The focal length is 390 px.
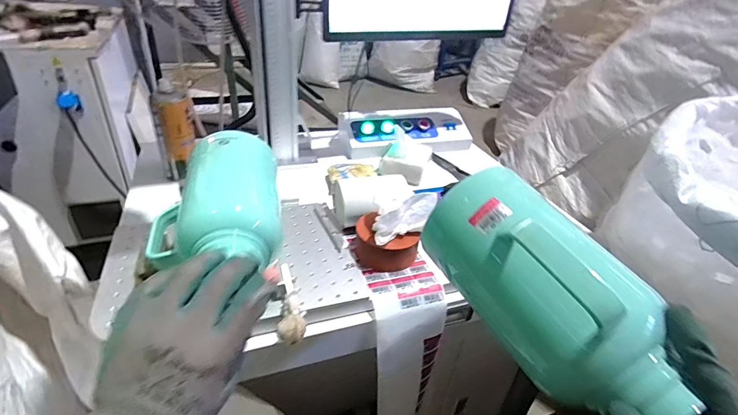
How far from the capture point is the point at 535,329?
330 mm

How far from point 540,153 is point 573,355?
0.849 metres

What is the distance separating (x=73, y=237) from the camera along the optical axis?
118.4 cm

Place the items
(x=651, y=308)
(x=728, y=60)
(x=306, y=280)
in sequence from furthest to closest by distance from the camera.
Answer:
1. (x=728, y=60)
2. (x=306, y=280)
3. (x=651, y=308)

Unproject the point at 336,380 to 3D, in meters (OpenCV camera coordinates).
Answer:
(-0.070, 0.372, 0.838)

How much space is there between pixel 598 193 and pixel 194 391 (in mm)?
1002

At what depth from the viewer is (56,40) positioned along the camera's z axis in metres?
1.042

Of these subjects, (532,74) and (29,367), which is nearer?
(29,367)

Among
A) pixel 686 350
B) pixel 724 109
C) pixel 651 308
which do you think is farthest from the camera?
pixel 724 109

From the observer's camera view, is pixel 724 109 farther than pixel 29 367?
No

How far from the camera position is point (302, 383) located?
826 mm

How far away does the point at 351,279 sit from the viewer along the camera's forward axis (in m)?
0.547

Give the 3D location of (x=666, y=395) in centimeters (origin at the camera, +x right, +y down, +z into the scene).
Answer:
(21.4, 13.5, 28.1)

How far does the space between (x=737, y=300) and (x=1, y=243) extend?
1113mm

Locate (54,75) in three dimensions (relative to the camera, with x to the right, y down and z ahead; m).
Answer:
(-0.829, -0.348, 1.028)

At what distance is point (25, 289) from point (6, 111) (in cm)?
57.8

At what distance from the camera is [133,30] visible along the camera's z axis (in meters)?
1.572

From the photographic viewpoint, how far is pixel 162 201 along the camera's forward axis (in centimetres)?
66.2

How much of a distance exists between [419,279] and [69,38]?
1.175 meters

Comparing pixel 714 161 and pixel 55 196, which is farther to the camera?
pixel 55 196

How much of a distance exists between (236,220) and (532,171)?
860mm

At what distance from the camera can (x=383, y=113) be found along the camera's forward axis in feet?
3.098

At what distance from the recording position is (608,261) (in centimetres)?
34.3
